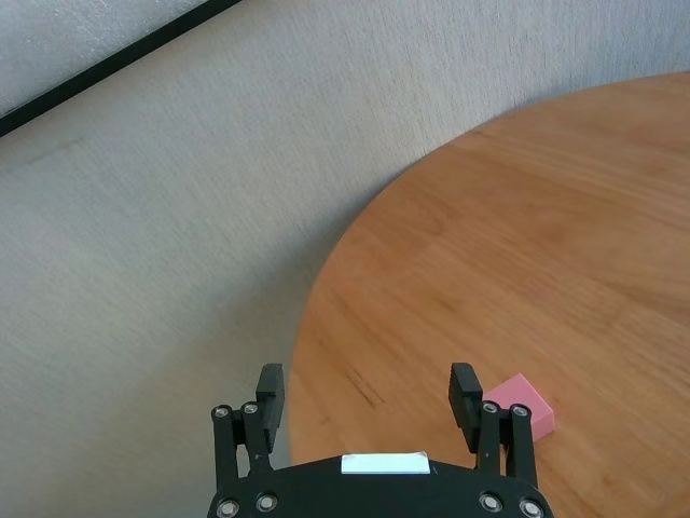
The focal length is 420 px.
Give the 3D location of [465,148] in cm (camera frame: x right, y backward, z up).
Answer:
(14.6, -49.3, 13.4)

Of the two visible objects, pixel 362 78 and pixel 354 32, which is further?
pixel 362 78

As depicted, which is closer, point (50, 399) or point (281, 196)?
point (281, 196)

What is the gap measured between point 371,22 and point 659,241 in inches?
12.40

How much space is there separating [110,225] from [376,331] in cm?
30.1

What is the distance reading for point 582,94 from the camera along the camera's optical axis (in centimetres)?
47.5

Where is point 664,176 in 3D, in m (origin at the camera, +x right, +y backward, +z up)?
(0.281, -0.362, 0.075)

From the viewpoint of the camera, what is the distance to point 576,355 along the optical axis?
29.5cm

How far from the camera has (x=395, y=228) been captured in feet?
1.477

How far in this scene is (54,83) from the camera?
333mm

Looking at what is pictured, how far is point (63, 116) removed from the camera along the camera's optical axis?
368mm

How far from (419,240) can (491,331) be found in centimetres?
12.8

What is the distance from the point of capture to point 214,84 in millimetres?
392

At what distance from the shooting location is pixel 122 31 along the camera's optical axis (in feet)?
1.077

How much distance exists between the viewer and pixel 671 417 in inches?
9.88

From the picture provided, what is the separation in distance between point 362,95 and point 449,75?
0.101 metres

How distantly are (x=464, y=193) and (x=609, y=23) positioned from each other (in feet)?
0.899

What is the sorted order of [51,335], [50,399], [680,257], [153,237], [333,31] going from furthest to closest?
1. [50,399]
2. [51,335]
3. [153,237]
4. [333,31]
5. [680,257]

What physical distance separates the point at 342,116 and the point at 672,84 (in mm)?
340

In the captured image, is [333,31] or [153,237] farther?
[153,237]

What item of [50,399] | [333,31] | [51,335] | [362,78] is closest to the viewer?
[333,31]

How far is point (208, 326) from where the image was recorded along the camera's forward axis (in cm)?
57.3

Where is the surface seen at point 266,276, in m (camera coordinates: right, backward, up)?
(-0.095, -0.552, -0.017)
